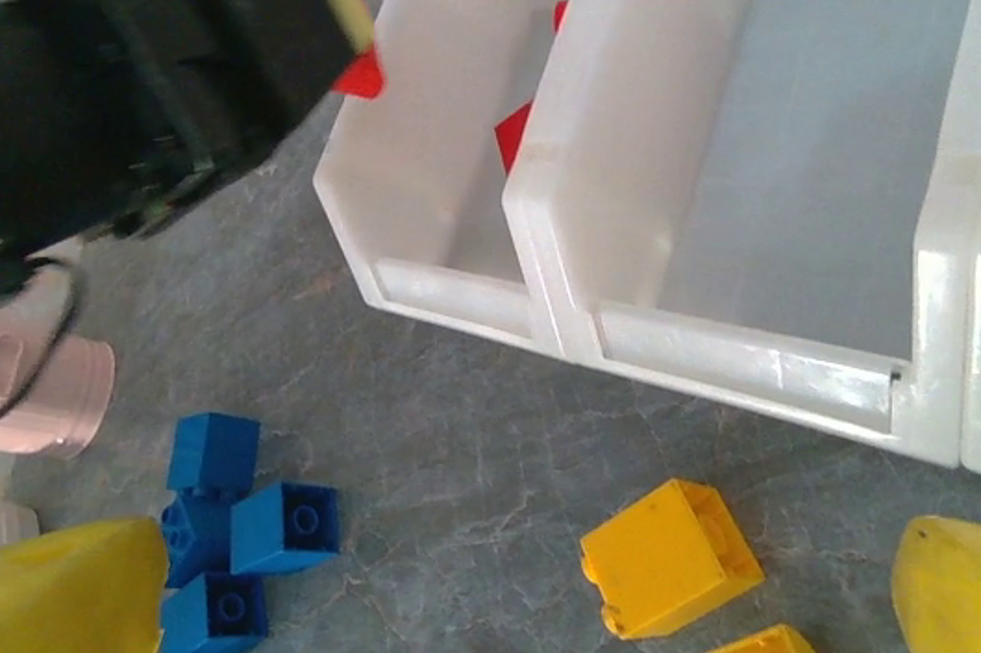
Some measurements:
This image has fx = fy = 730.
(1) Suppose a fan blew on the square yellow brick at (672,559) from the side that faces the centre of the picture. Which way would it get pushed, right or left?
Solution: right
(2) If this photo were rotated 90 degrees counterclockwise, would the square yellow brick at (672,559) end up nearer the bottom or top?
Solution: top
